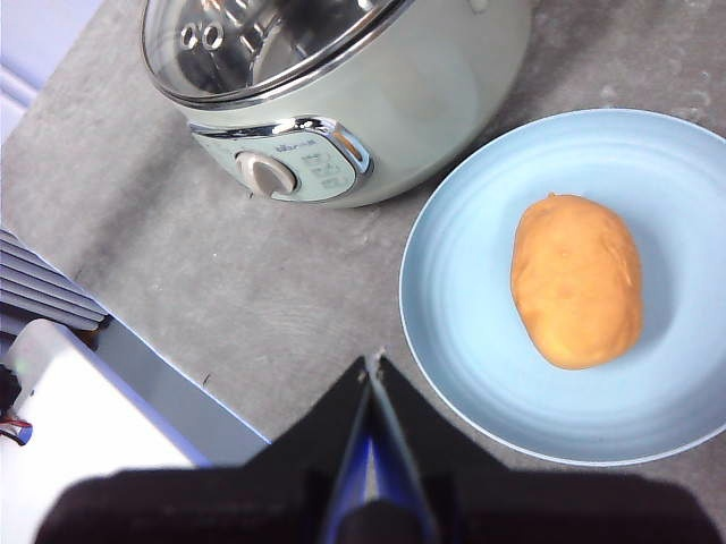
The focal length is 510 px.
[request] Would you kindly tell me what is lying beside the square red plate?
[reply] The plate is actually round and light blue, and the pale green electric cooker is beside it.
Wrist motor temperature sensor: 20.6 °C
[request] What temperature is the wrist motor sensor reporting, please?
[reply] It reads 20.6 °C.
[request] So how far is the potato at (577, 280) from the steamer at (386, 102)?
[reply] approximately 137 millimetres
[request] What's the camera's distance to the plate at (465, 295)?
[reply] approximately 317 millimetres
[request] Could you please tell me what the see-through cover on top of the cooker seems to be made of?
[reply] It seems to be made of clear glass with a metal rim.
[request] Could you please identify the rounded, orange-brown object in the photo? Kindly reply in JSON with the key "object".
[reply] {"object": "potato"}
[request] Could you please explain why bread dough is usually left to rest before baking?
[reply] Resting gives the yeast time to produce gas, which makes the dough rise and gives the bread a lighter texture.
